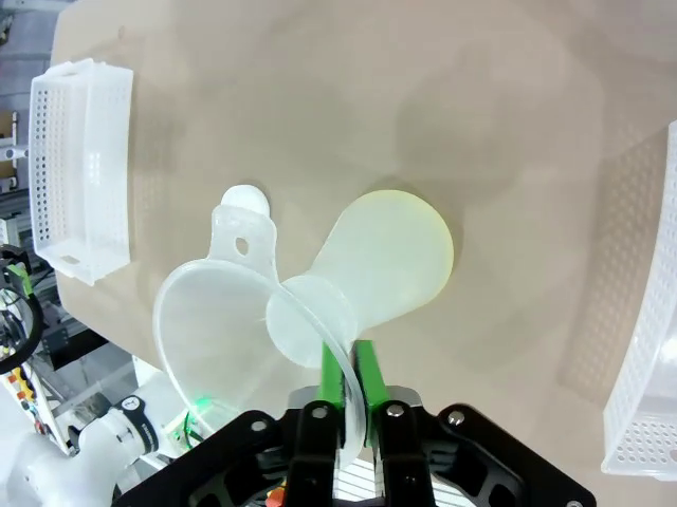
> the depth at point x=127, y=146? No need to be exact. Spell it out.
Seventeen inches
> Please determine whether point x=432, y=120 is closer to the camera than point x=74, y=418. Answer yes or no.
Yes
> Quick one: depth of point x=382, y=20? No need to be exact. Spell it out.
Eleven inches
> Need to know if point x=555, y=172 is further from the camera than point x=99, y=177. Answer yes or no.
No
